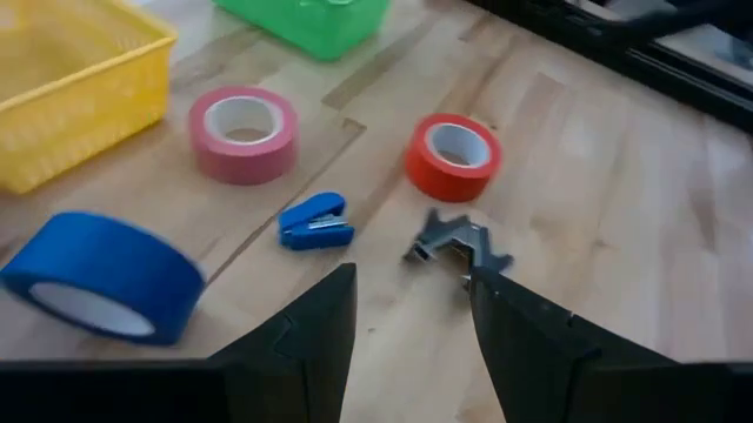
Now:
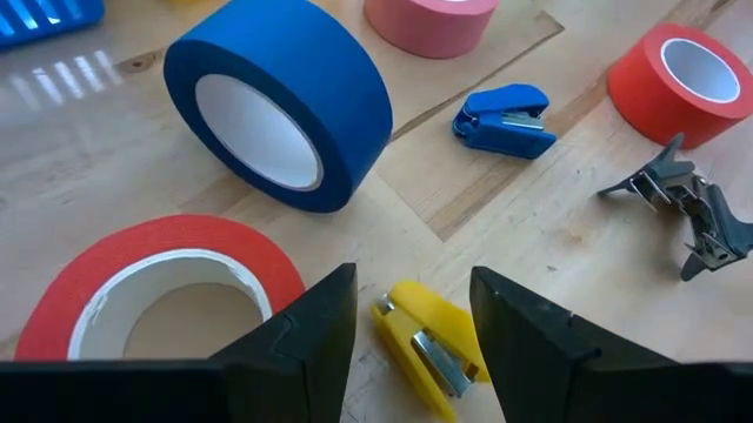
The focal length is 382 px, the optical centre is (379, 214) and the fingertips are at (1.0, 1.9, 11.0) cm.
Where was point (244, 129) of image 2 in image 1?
[85, 307]
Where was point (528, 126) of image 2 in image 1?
[333, 224]
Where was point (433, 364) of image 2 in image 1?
out of view
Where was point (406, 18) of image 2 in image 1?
[224, 164]
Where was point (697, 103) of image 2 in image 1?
[455, 173]
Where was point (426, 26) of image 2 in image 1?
[242, 166]
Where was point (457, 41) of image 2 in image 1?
[271, 169]
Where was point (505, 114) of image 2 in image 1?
[313, 220]
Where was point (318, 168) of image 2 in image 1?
[148, 324]
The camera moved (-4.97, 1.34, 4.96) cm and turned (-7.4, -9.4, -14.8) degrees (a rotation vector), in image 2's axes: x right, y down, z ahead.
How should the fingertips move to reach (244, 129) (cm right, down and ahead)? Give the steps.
In image 1: (85, 307)
Lens distortion: small
Corrected for the turn = (85, 307) rotated by (7.4, 9.4, 14.8) degrees = (170, 188)
Disparity in x = 170 - 244 = -74 px
Pixels from centre = 170 - 379 = -209 px
Depth = (focal length * move right - pixels from centre * move ahead) / disparity = (382 * (-4.97) - (-209) * 4.96) / (-74) = (-1898.54 - (-1036.64)) / (-74) = -861.9 / (-74) = 11.6 cm
Right of the camera = (x - centre x) * depth / focal length = (244 - 379) * 11.6 / 382 = -4.1 cm
Down from the camera = (y - centre y) * depth / focal length = (129 - 214) * 11.6 / 382 = -2.6 cm
From the fingertips = (right, down, depth) - fingertips = (-4.1, -2.6, 11.6) - (1.0, 1.9, 11.0) = (-5.1, -4.5, 0.6) cm
Between the fingers? no
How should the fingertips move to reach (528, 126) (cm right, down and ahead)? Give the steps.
In image 1: (333, 224)
Lens distortion: small
Corrected for the turn = (333, 224) rotated by (7.4, 9.4, 14.8) degrees = (401, 171)
Disparity in x = 401 - 528 = -127 px
Pixels from centre = 401 - 379 = 22 px
Depth = (focal length * move right - pixels from centre * move ahead) / disparity = (382 * (-4.97) - 22 * 4.96) / (-127) = (-1898.54 - 109.12) / (-127) = -2007.66 / (-127) = 15.8 cm
Right of the camera = (x - centre x) * depth / focal length = (528 - 379) * 15.8 / 382 = 6.2 cm
Down from the camera = (y - centre y) * depth / focal length = (126 - 214) * 15.8 / 382 = -3.6 cm
From the fingertips = (right, down, depth) - fingertips = (6.2, -3.6, 15.8) - (1.0, 1.9, 11.0) = (5.2, -5.5, 4.8) cm
Between the fingers? no
